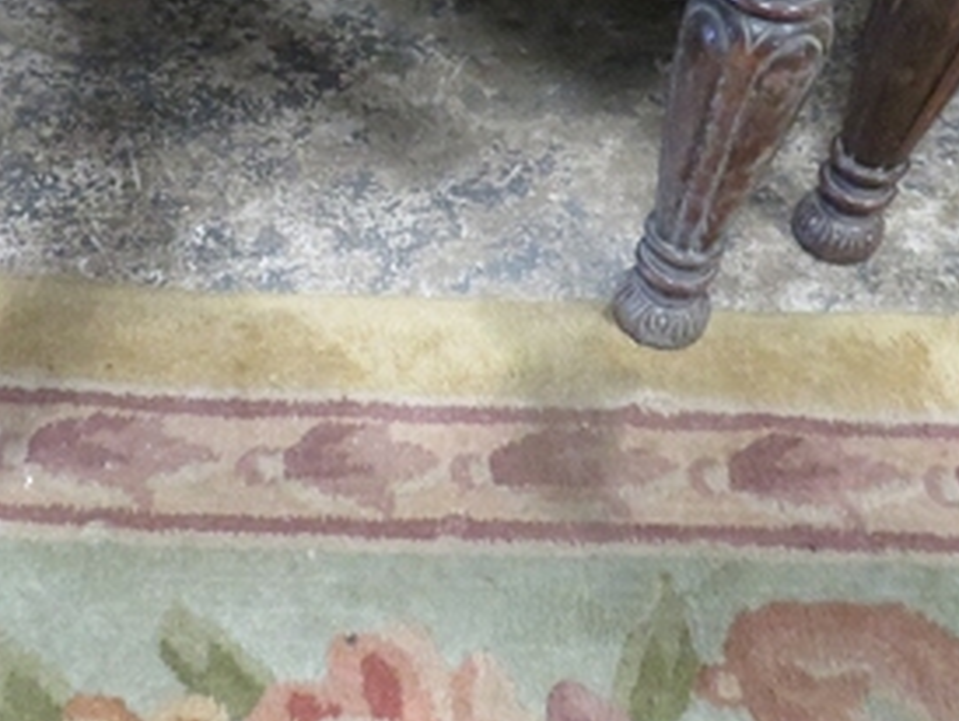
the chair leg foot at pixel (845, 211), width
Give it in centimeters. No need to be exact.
4 centimetres
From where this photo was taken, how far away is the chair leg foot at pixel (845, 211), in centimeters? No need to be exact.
116 centimetres
